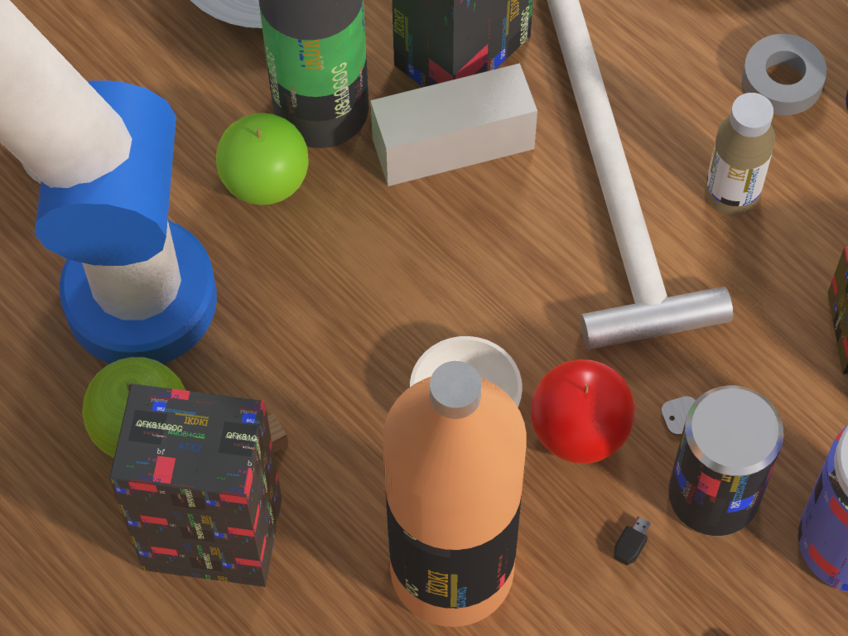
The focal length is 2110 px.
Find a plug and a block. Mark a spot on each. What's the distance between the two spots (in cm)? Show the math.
Plug: pixel (632, 542), depth ≈ 149.5 cm
Block: pixel (454, 124), depth ≈ 159.9 cm
Gap across the image ≈ 32.9 cm
Depth gap = 159.9 - 149.5 = 10.4 cm
Total distance = √(gap across the image² + depth gap²) = √(32.9² + 10.4²) = 34.5 cm
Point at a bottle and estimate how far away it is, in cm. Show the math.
Position in the image: (453, 494)
Edge pixels: (386, 493), (521, 493)
Apparent size = 521 - 386 = 135 px
Real size ≈ 8.4 cm
Depth = focal length · real size / apparent size = 2110 · 8.4 / 135 = 131.3 cm
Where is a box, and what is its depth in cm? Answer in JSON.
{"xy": [198, 484], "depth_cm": 134.4}
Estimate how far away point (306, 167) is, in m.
1.611
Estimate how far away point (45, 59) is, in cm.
130.0
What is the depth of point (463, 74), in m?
1.641
